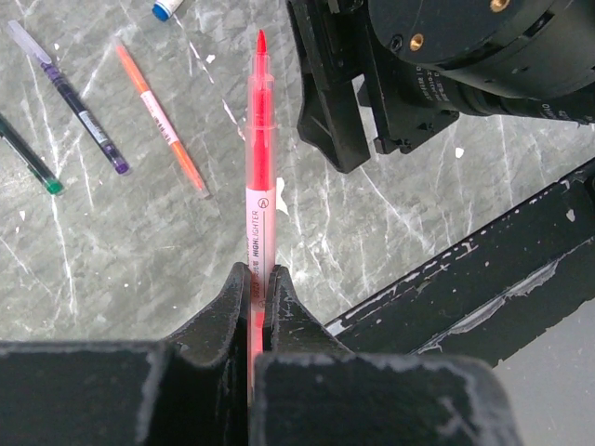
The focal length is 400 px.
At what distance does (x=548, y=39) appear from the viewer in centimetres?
11.4

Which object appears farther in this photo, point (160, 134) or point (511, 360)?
point (511, 360)

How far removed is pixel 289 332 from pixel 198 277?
0.272 metres

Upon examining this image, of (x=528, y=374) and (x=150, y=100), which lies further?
(x=528, y=374)

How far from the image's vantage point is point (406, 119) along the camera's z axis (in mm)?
221

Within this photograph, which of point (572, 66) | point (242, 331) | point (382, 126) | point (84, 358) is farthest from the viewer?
point (382, 126)

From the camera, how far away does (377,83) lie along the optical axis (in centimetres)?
20.4

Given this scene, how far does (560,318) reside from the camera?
1.283ft

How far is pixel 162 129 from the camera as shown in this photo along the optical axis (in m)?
0.334

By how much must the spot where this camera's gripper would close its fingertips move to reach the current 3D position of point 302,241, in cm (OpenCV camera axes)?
(1.6, -0.2, 20.9)

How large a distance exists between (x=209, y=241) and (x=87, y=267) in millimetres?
103

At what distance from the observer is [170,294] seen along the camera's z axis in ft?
1.108

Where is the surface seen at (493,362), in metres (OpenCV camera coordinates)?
(0.182, 0.131, 0.378)

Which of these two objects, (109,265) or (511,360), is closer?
(109,265)

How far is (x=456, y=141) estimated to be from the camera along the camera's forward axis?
1.259ft

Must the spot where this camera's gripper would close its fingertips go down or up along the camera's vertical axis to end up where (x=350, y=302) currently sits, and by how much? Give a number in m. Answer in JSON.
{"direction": "down", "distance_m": 0.053}

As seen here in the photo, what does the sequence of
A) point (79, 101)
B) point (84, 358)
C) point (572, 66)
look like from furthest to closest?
1. point (79, 101)
2. point (572, 66)
3. point (84, 358)

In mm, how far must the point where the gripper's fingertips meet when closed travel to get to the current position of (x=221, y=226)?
205

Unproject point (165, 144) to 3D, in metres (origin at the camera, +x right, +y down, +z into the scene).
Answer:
(-0.114, -0.067, 0.341)

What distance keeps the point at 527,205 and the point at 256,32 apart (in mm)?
303

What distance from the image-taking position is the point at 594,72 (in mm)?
126

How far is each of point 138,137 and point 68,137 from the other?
0.057 meters

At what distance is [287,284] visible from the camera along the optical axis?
4.66 inches

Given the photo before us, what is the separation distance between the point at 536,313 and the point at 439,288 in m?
0.101

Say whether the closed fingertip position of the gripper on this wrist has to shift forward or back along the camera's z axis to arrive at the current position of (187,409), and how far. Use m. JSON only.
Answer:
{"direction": "back", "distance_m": 0.107}

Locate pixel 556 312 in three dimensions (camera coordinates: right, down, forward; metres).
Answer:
(0.248, 0.086, 0.390)

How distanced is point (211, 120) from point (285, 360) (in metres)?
0.338
